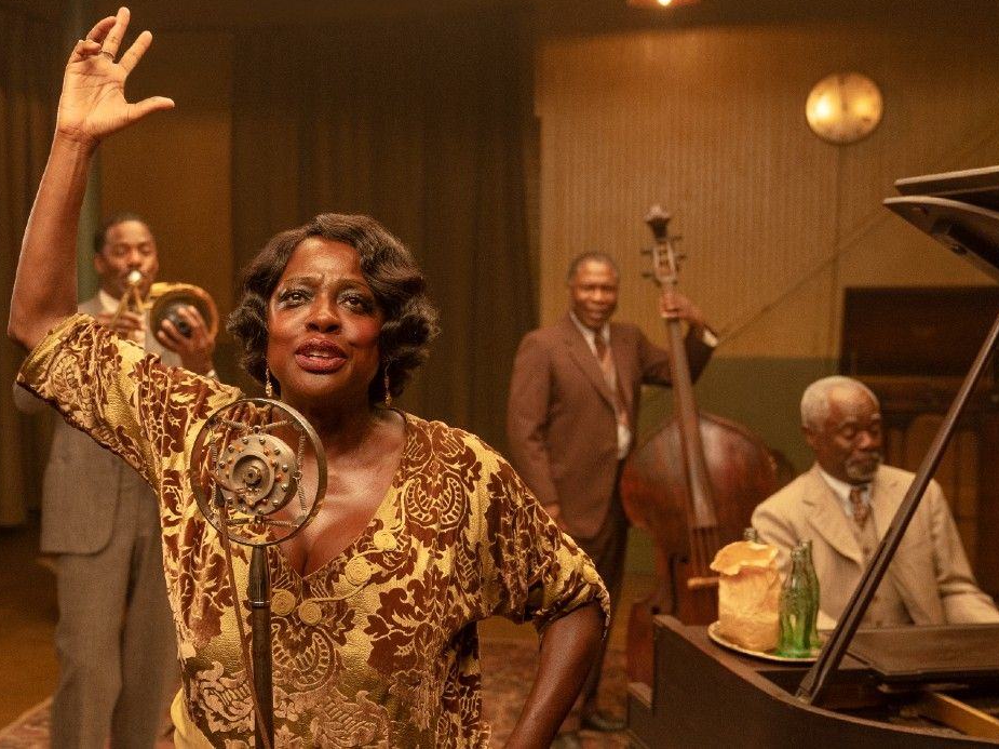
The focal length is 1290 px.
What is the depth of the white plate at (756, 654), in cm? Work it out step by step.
Opposite edges: (706, 632), (816, 660)
Real span ≈ 22.2 cm
Apparent span = sqrt((816 - 706)^2 + (660 - 632)^2) = 114 px
Distance = focal length * real span / apparent span = 1290 * 22.2 / 114 = 251.2 cm
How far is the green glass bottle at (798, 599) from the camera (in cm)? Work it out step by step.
Opposite edges: (798, 542), (798, 658)
Real span ≈ 22.4 cm
Apparent span = 658 - 542 = 116 px
Distance = focal length * real span / apparent span = 1290 * 22.4 / 116 = 249.1 cm
